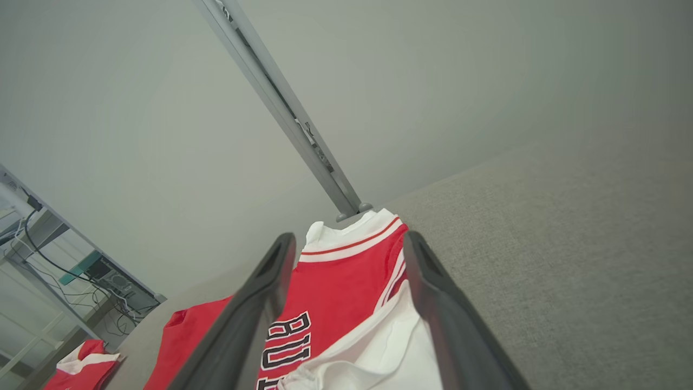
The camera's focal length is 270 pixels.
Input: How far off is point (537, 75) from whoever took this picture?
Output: roughly 513 mm
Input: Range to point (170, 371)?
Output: roughly 328 mm
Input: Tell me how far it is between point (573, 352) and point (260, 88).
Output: roughly 677 mm
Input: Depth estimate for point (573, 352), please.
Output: roughly 155 mm
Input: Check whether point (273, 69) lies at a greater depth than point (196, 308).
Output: yes
